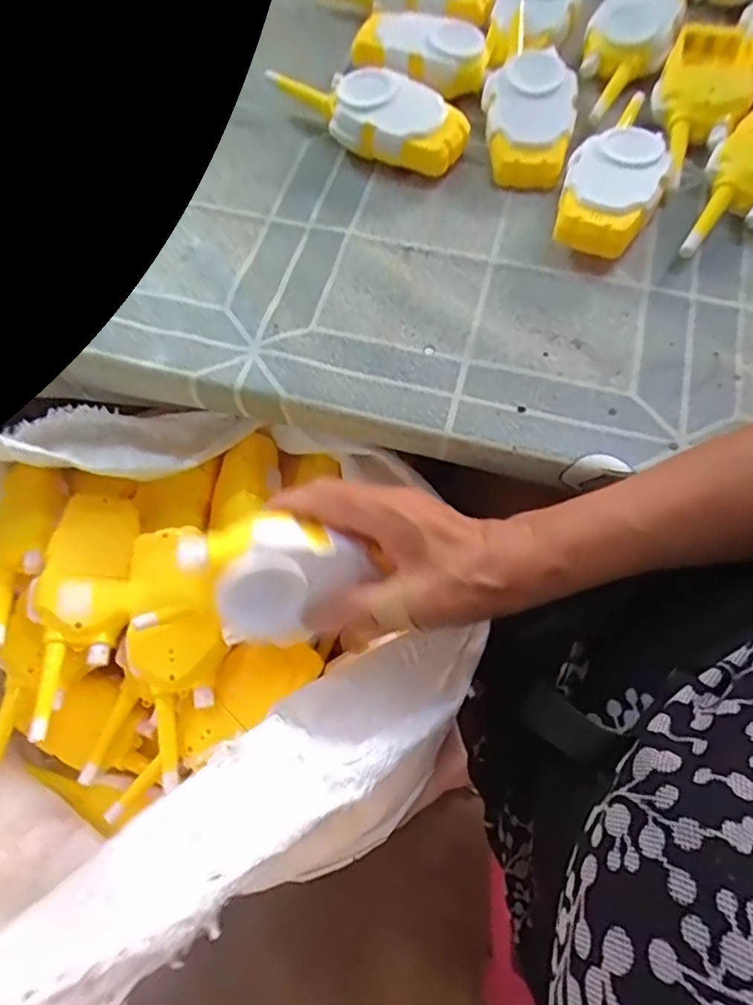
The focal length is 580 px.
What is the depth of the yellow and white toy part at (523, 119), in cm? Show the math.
Edges: (529, 49), (529, 190)
Real size ≈ 10.4 cm
Size in pixels = 190 - 49 = 141 px
Distance = focal length · real size / size in pixels = 580 · 10.4 / 141 = 42.8 cm
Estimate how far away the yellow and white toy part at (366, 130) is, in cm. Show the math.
Edges: (264, 72), (463, 152)
Real size ≈ 16.1 cm
Size in pixels = √((463 - 264)² + (152 - 72)²) = 214 px
Distance = focal length · real size / size in pixels = 580 · 16.1 / 214 = 43.6 cm
